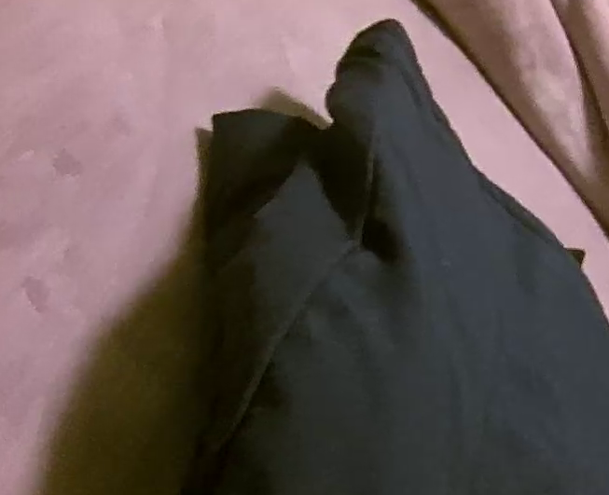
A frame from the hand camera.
For the crumpled purple duvet @ column 594, row 50 and the surface at column 129, row 213, whose distance to the camera is larger? Reply in plain English.
The crumpled purple duvet @ column 594, row 50 sits farther back.
For the surface at column 47, row 303 and the surface at column 46, row 75, whose distance to the camera is larger? Reply in plain English.
The surface at column 46, row 75 sits farther back.
For the surface at column 181, row 233 and the surface at column 163, row 420, whose distance to the camera is larger? Reply in plain English.
The surface at column 181, row 233 sits farther back.
